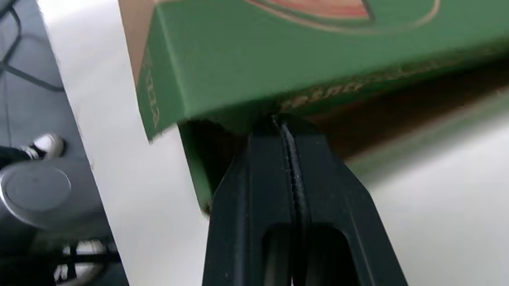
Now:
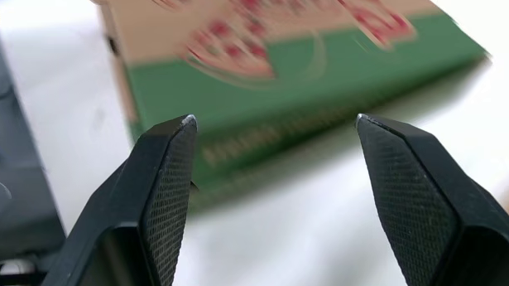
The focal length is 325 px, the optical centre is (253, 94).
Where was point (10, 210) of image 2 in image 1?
[71, 201]
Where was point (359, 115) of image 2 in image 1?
on the gripper
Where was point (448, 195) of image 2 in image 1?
on the gripper
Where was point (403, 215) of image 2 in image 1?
on the gripper
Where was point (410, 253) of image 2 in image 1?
on the gripper
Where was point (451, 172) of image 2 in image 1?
on the gripper
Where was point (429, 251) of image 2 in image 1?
on the gripper
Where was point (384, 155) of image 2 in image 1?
on the gripper
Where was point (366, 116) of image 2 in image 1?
on the gripper
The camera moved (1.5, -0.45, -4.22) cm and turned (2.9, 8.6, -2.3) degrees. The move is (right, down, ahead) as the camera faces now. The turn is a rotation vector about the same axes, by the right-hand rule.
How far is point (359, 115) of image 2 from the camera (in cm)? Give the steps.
Same point in image 1: it moves with the camera, so can't triangulate
Depth by eye ≈ 11.1 cm
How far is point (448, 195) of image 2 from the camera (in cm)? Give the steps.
Same point in image 1: it moves with the camera, so can't triangulate
Depth by eye ≈ 6.0 cm
